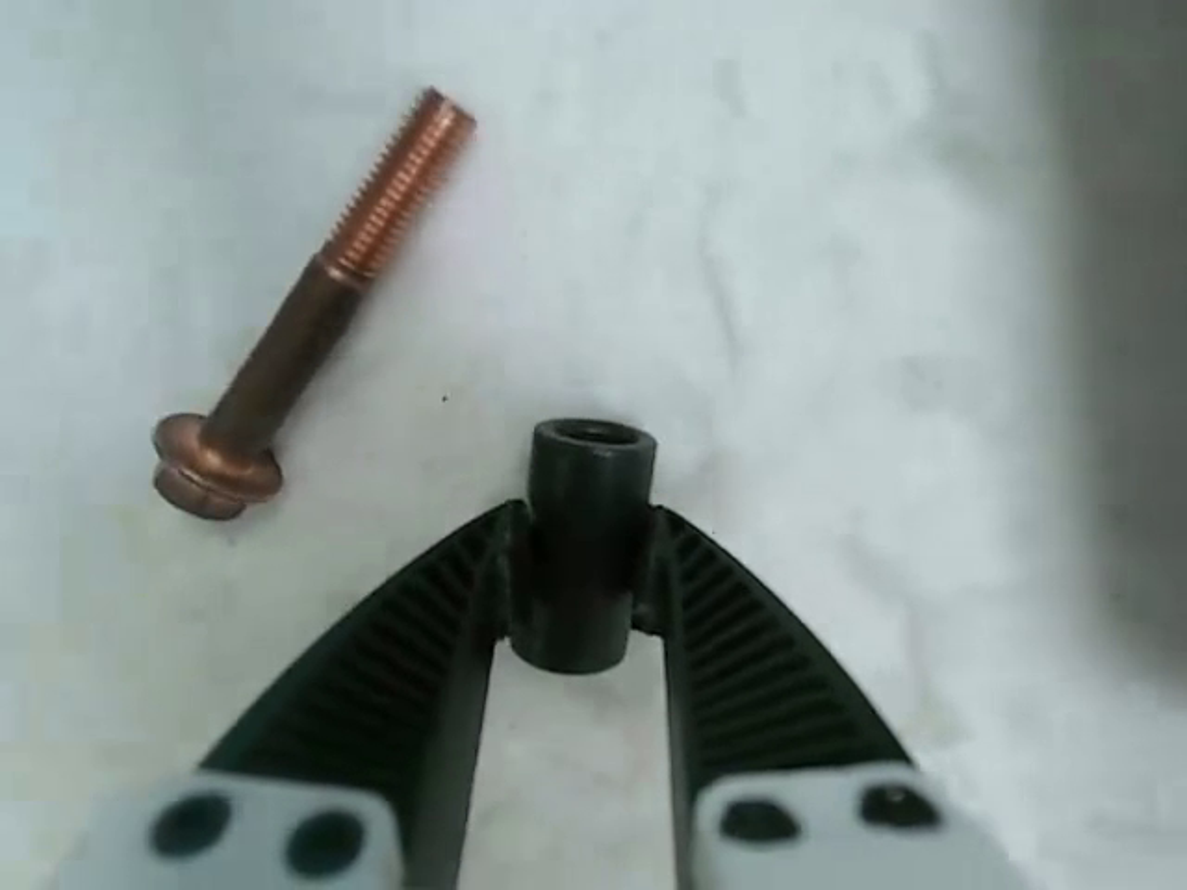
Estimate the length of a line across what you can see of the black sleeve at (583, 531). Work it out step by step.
Physical size ~ 3.7 cm
Opposite edges: (563, 674), (600, 420)
Size in the image = sqrt((600 - 563)**2 + (674 - 420)**2) = 257 px
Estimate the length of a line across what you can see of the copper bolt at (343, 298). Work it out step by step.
Physical size ~ 6.4 cm
Opposite edges: (179, 507), (463, 148)
Size in the image = sqrt((463 - 179)**2 + (507 - 148)**2) = 458 px
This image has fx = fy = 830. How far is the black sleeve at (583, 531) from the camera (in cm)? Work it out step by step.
Depth = focal length * physical size / size in the image = 830 * 3.7 / 257 = 11.9 cm
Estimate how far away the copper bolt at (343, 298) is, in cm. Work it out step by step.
Depth = focal length * physical size / size in the image = 830 * 6.4 / 458 = 11.6 cm
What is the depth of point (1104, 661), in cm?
10.1
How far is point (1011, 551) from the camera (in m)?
0.102
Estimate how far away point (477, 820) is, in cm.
13.1
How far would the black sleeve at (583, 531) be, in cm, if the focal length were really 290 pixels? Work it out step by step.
Depth = focal length * physical size / size in the image = 290 * 3.7 / 257 = 4.2 cm
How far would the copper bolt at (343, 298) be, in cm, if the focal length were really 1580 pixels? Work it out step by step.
Depth = focal length * physical size / size in the image = 1580 * 6.4 / 458 = 22.1 cm
